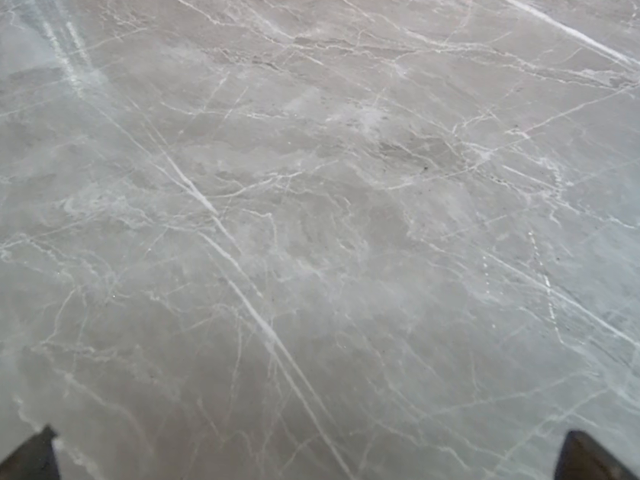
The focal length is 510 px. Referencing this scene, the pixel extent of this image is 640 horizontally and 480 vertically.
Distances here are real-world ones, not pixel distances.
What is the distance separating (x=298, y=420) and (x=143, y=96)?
16.9cm

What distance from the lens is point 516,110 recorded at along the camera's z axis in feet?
0.748

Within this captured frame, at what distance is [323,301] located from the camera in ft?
0.615

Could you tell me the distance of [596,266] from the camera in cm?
18.6

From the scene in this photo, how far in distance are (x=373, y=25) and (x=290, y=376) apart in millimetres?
183

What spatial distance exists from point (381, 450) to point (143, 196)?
0.438 feet

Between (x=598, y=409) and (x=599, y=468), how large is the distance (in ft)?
0.270

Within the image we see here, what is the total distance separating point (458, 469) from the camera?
0.156 m

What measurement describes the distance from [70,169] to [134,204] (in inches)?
1.59

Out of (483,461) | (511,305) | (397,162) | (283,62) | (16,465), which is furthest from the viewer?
(283,62)

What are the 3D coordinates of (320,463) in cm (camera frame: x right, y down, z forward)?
(0.0, 6.0, 16.0)

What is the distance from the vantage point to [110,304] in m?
0.193

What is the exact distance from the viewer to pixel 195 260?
0.200m

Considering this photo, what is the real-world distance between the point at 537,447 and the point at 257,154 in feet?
0.478

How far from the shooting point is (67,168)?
0.230m

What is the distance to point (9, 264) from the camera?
0.205 meters

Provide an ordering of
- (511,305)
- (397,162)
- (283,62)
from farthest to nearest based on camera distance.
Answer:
(283,62), (397,162), (511,305)

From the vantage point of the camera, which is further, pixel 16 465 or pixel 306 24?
pixel 306 24

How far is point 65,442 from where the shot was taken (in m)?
0.169

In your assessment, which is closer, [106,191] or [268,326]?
[268,326]

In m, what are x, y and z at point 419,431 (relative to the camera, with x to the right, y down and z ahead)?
(0.029, 0.053, 0.162)

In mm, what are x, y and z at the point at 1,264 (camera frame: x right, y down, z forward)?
(-128, 8, 205)

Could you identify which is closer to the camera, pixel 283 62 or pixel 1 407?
pixel 1 407
